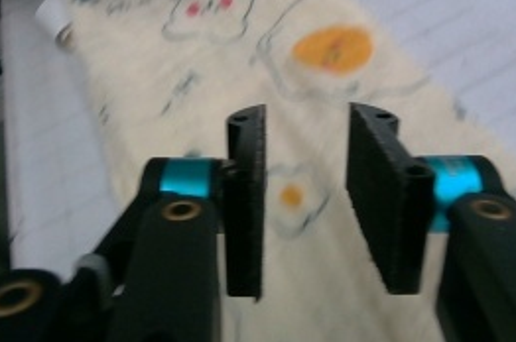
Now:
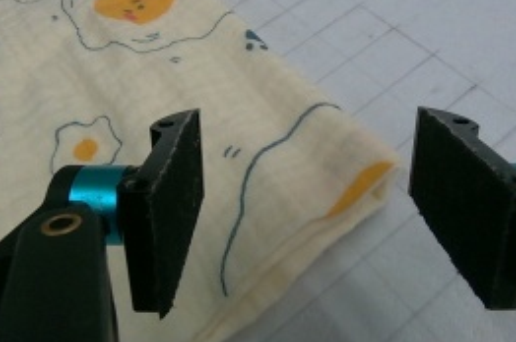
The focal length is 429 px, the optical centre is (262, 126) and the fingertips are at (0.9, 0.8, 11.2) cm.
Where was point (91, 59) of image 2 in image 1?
[292, 106]
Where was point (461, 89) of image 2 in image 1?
out of view
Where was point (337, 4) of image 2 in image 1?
out of view
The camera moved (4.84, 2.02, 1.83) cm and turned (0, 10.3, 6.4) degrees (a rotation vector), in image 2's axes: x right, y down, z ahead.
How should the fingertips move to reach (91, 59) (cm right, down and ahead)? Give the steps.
Same point in image 1: (292, 106)
Lens distortion: small
Corrected for the turn = (292, 106) rotated by (0, -10.3, -6.4) degrees = (212, 107)
Parallax in x = 212 - 91 = 121 px
Pixels from centre = 212 - 262 = -50 px
Depth = (focal length * move right - pixels from centre * move ahead) / parallax = (429 * 4.84 - (-50) * 1.83) / 121 = (2076.36 - (-91.5)) / 121 = 2167.86 / 121 = 17.9 cm
Right of the camera = (x - centre x) * depth / focal length = (91 - 262) * 17.9 / 429 = -7.1 cm
Down from the camera = (y - centre y) * depth / focal length = (59 - 126) * 17.9 / 429 = -2.8 cm
Offset = (right, down, depth) - fingertips = (-7.1, -2.8, 17.9) - (0.9, 0.8, 11.2) = (-8.0, -3.6, 6.7) cm
If I closed now, would that point be between the fingertips? no
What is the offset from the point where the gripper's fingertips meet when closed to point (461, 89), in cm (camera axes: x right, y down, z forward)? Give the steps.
Same point in image 1: out of view, so can't triangulate
Depth by eye: about 14.9 cm
Right of the camera = (x - centre x) * depth / focal length = (461 - 262) * 14.9 / 429 = 6.9 cm
Down from the camera = (y - centre y) * depth / focal length = (89 - 126) * 14.9 / 429 = -1.3 cm
Offset = (right, down, depth) - fingertips = (6.9, -1.3, 14.9) - (0.9, 0.8, 11.2) = (6.0, -2.1, 3.7) cm
If I closed now, would that point be between the fingertips? no
